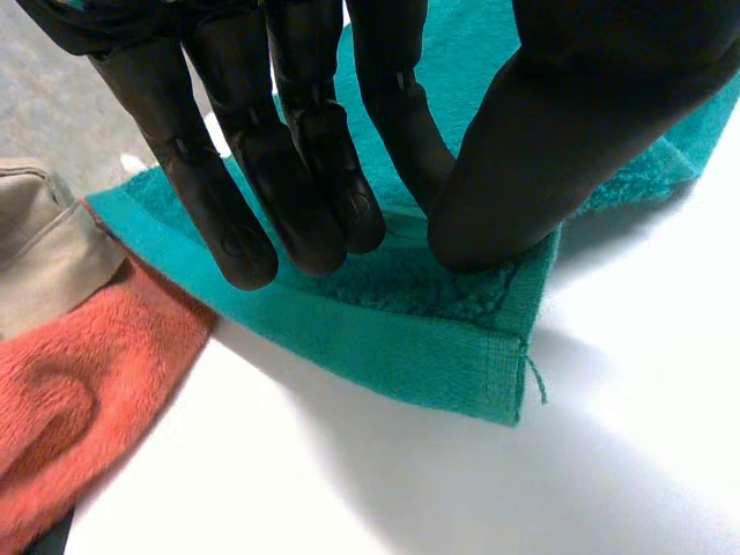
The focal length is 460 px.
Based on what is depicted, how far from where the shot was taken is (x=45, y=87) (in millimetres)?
536

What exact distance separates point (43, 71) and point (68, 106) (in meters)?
0.04

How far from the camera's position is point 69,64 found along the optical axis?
545 millimetres

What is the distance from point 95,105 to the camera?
1.873ft

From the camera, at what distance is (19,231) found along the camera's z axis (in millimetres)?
209

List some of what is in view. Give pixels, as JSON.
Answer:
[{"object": "cloth", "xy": [393, 346]}, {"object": "orange towel", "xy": [82, 406]}]

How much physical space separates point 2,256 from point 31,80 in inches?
17.78

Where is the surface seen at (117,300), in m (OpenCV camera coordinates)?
(-0.127, 0.009, 0.227)

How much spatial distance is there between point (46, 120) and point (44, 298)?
1.494 ft

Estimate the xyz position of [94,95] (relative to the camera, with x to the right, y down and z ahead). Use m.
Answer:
(-0.349, -0.235, 0.567)

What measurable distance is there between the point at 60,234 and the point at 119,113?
45.7 cm

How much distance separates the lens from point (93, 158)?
0.58m

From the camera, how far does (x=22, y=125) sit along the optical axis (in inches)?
20.89

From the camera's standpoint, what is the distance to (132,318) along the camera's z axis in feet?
0.73

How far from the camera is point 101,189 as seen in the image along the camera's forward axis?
0.60 meters
